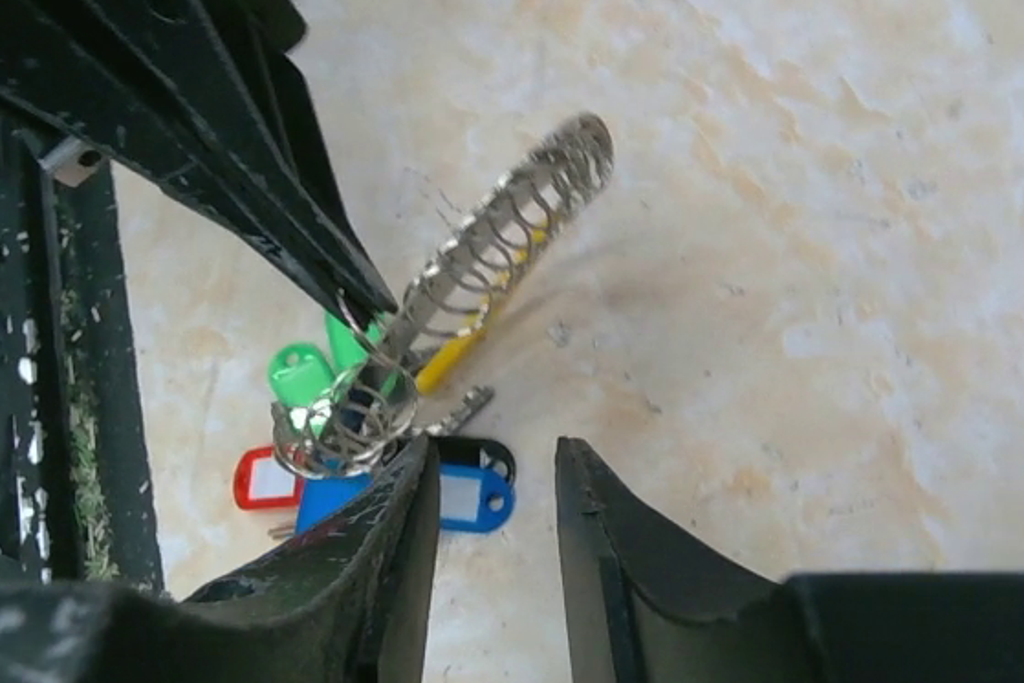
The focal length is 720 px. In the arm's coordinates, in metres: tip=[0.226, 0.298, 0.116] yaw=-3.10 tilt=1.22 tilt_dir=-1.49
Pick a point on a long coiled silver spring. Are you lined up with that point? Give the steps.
Long coiled silver spring: at (334, 438)
Where the gripper would land if lowered vertically: (536, 514)
Offset right in the picture ≈ -0.050 m
Offset up in the picture ≈ 0.012 m
Picture right, in the arm's axes = (cos(yaw), sin(yaw)) = (cos(-3.10), sin(-3.10)) = (-0.999, -0.042)
Picture up, in the arm's axes = (-sin(yaw), cos(yaw)) = (0.042, -0.999)
Move = offset right × picture right + offset up × picture up = -0.050 × (-0.999, -0.042) + 0.012 × (0.042, -0.999) = (0.050, -0.010) m
Goal = tip + move = (0.226, 0.298) + (0.050, -0.010) = (0.276, 0.288) m
Distance to move = √(0.050² + (-0.010)²) = 0.051 m
Lined up (within 0.02 m)? 0.051 ≥ 0.02, so no
